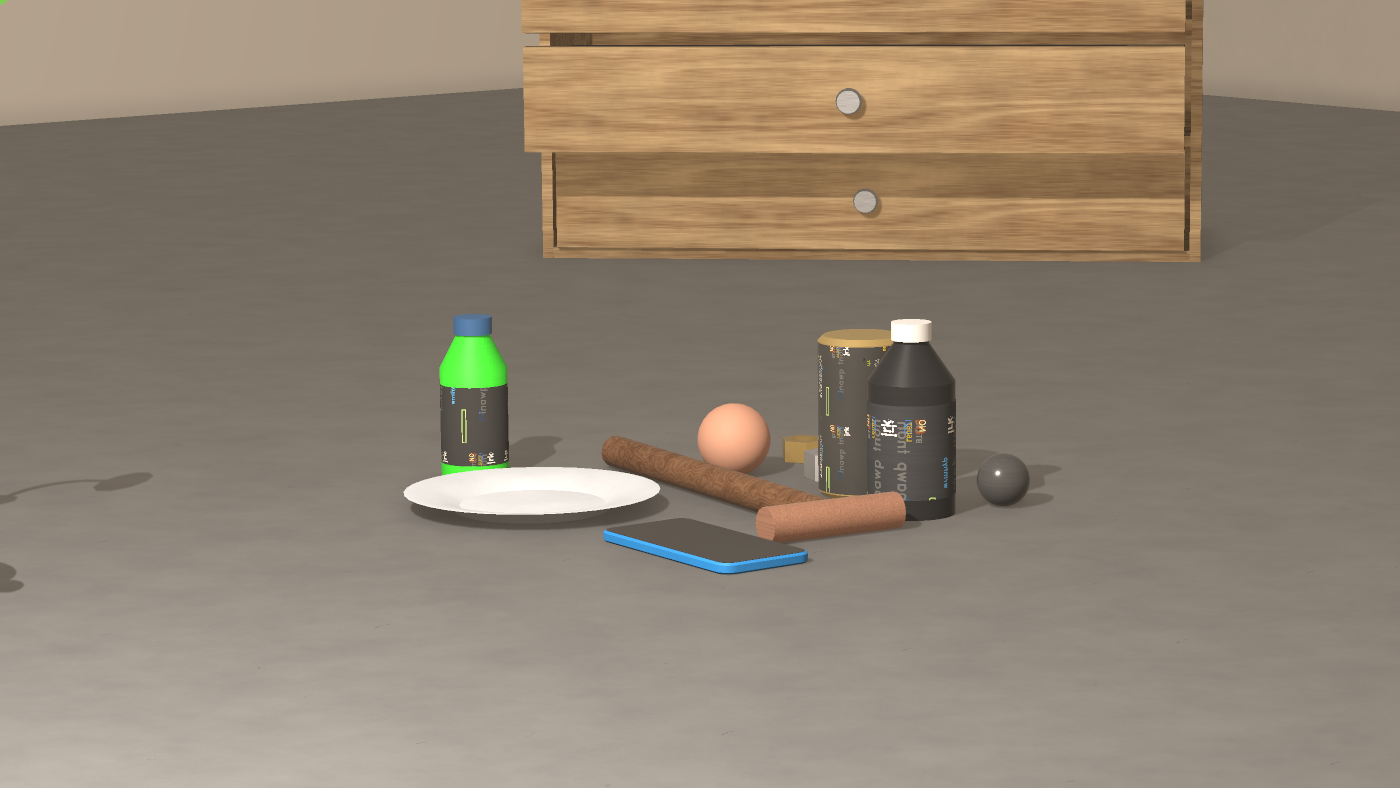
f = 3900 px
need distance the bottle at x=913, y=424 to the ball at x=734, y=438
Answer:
0.7 ft
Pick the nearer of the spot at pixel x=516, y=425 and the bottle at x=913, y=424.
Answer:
the bottle at x=913, y=424
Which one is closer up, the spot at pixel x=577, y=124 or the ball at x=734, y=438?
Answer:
the ball at x=734, y=438
